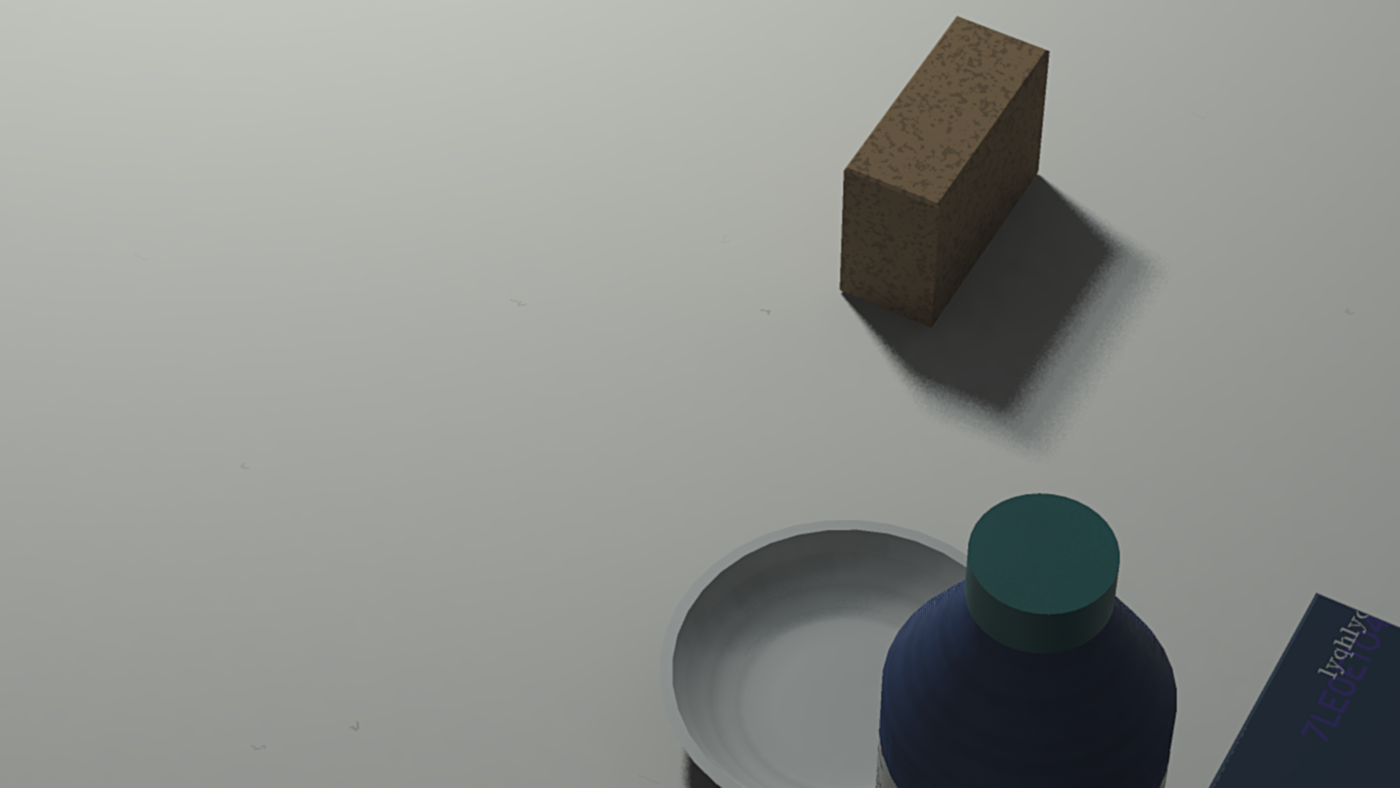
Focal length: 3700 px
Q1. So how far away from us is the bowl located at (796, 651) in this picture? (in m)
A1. 0.898 metres

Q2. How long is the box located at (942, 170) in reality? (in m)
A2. 0.080 metres

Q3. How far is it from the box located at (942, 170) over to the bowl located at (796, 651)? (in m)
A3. 0.132 metres

